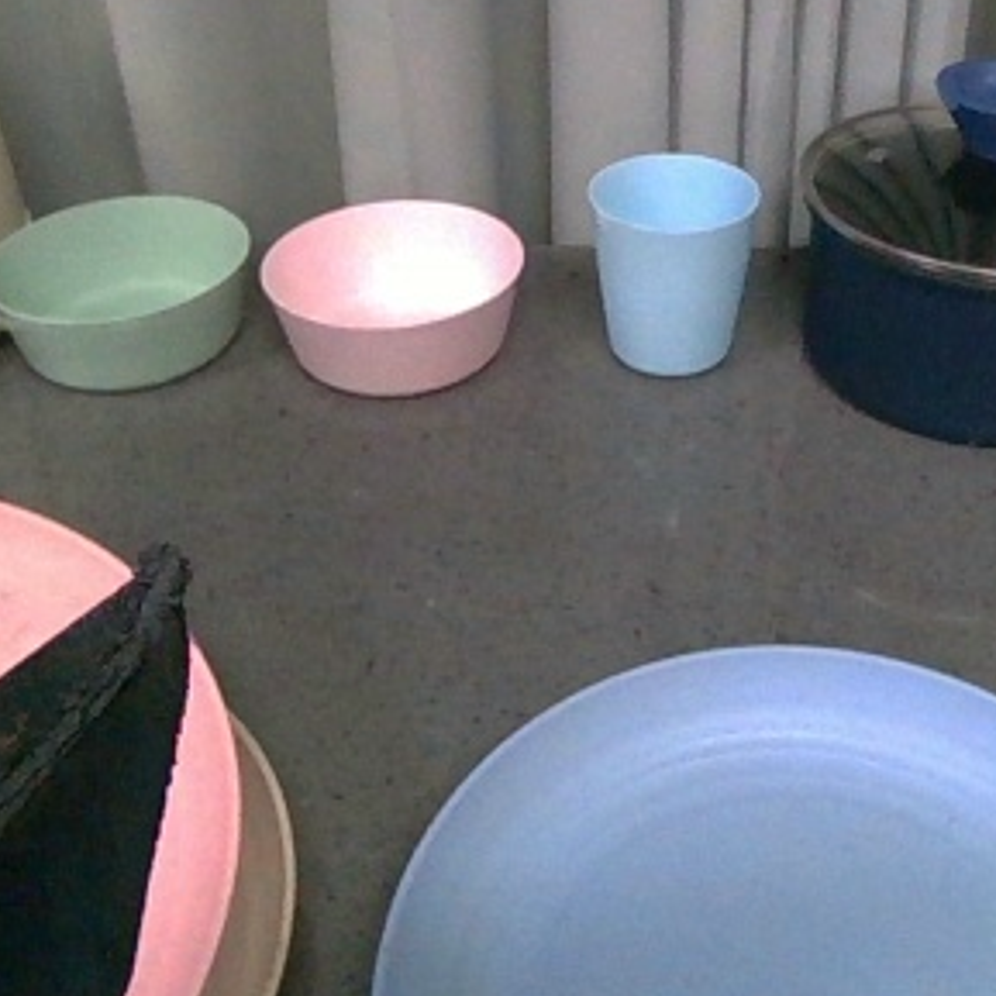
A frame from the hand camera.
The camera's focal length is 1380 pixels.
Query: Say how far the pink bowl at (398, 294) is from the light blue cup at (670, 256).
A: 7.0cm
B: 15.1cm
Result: B
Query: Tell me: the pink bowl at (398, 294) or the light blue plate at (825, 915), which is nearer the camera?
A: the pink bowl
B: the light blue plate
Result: B
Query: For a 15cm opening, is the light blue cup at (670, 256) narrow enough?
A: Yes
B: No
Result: A
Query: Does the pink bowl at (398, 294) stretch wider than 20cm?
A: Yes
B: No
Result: B
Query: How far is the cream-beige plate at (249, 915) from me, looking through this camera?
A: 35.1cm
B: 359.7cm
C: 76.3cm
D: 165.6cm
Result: A
